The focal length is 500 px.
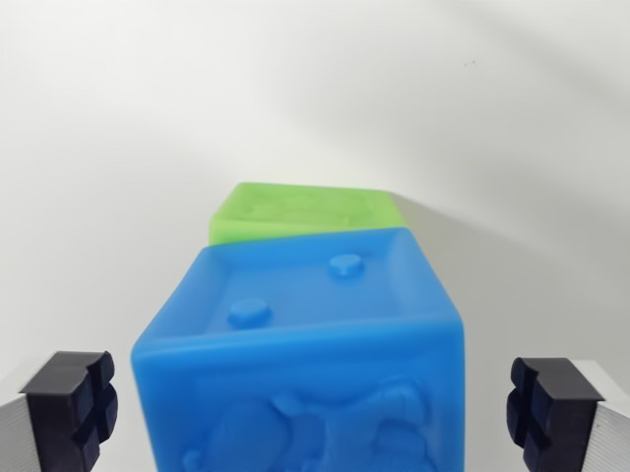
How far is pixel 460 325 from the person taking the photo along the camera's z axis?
82mm

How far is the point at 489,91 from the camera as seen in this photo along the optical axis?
16.7 cm

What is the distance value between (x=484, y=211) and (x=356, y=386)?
0.367 ft

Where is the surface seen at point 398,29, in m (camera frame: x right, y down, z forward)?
(0.024, -0.067, 0.161)

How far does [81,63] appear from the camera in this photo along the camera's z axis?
164 millimetres

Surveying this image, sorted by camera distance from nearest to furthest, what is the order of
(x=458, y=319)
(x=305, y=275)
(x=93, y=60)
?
(x=458, y=319), (x=305, y=275), (x=93, y=60)

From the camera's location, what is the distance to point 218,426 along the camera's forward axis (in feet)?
0.28

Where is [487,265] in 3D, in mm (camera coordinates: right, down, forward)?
(61, 10, 184)

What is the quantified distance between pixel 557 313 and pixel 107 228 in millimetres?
169

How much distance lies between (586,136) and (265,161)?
11.0 cm

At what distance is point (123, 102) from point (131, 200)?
0.03 m

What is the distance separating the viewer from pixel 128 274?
0.604 feet

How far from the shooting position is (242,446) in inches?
3.45

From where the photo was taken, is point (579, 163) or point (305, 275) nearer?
point (305, 275)

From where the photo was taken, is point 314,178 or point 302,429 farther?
point 314,178

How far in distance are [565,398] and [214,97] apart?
0.440 ft

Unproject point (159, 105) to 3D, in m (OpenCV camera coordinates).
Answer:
(-0.054, -0.044, 0.167)

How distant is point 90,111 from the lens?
0.17m

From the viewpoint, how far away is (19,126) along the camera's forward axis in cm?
16.9

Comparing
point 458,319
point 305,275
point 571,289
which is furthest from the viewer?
point 571,289

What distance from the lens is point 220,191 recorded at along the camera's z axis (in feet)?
0.58

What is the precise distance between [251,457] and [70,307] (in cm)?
12.9
